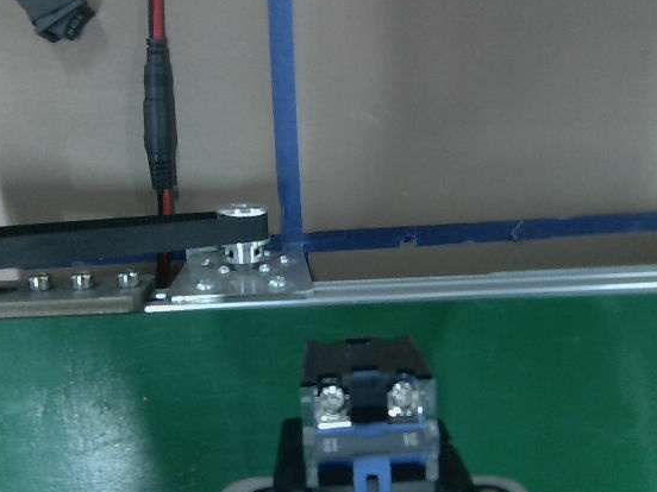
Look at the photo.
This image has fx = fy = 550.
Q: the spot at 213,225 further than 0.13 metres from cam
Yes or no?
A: yes
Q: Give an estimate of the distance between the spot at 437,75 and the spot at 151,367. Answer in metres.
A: about 0.167 metres
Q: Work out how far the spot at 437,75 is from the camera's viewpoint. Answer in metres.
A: about 0.241 metres
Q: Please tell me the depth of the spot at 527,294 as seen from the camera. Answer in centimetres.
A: about 19.2 centimetres
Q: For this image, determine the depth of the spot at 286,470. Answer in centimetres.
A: about 12.8 centimetres
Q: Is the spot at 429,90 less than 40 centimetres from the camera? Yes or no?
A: yes
